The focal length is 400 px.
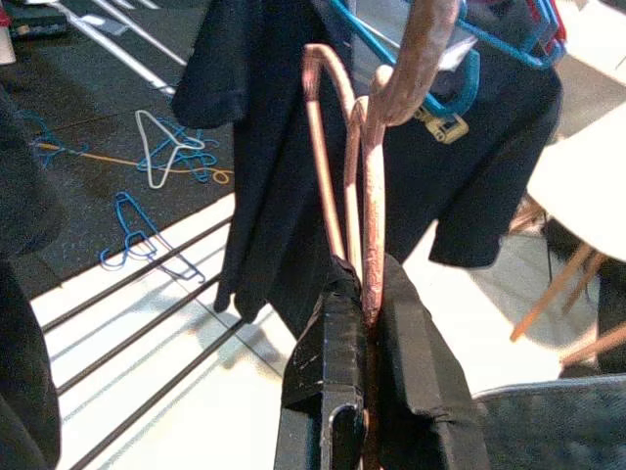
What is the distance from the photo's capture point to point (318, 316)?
3.12 inches

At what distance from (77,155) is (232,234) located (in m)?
0.667

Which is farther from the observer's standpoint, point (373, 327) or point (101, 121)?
point (101, 121)

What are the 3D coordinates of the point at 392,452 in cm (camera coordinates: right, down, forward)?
(1.3, 3.7, 6.6)

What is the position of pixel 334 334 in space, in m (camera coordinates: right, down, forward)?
(0.003, 0.018, 0.073)

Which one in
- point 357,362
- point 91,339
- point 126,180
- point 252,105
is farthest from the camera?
point 126,180

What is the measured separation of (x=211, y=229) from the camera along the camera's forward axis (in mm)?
942

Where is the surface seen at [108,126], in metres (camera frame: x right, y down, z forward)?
(-0.608, -0.313, 1.151)

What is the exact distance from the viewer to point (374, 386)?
2.86 inches

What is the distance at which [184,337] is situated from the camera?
0.858 m

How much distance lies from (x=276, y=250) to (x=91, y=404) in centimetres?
46.0

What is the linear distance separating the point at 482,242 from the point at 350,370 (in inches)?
21.70

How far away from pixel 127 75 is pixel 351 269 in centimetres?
151.4

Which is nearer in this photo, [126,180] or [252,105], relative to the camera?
[252,105]

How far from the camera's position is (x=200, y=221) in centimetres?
105.5

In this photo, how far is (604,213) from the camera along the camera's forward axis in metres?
1.096

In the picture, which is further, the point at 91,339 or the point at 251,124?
the point at 91,339

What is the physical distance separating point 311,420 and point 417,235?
1.810ft

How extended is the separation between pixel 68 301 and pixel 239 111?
592 mm

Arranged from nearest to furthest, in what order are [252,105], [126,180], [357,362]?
[357,362] < [252,105] < [126,180]

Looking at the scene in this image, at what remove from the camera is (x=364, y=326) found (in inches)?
3.06

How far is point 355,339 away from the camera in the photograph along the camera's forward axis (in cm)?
7.3

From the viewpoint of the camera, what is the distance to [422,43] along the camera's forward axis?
0.060m
